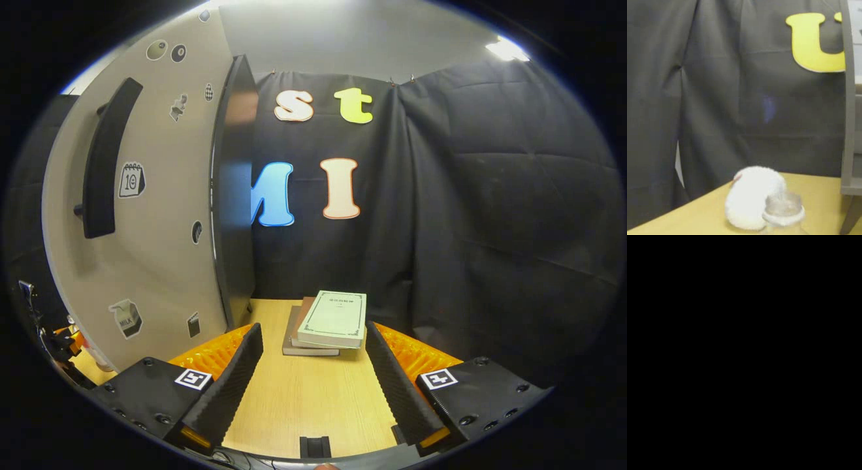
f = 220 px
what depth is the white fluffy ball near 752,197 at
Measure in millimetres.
441 mm.
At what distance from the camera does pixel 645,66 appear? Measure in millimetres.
901 mm.
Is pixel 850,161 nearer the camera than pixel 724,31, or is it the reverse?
Pixel 850,161.
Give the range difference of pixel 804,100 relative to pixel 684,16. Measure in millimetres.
-248 mm.
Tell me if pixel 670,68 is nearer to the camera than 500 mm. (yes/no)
No.
